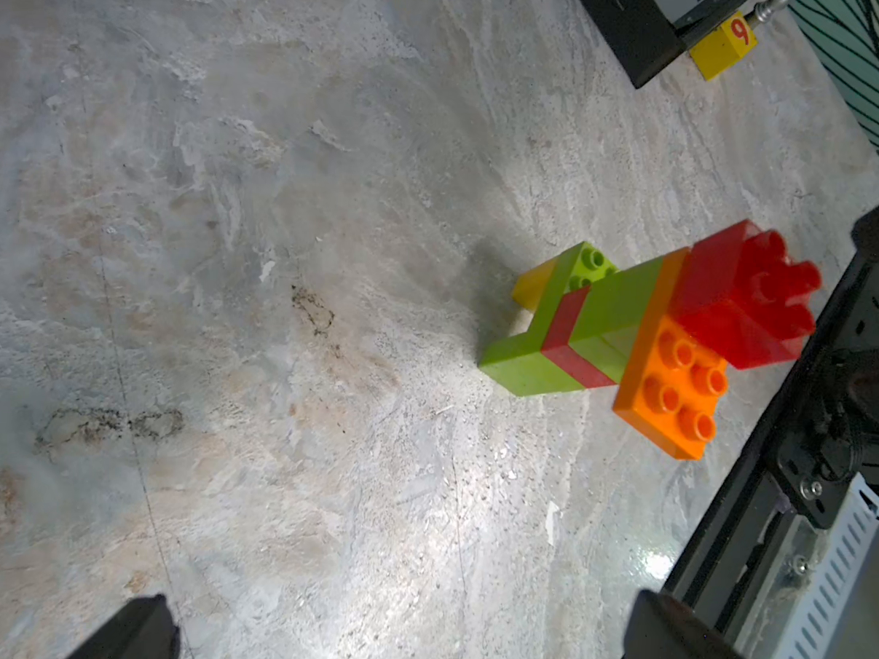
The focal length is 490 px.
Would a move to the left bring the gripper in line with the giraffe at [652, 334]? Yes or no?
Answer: no
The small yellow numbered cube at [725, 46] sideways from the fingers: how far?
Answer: 24.8 cm to the right
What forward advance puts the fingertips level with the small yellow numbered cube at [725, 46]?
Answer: about 36.0 cm
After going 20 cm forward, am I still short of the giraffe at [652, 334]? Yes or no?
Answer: no
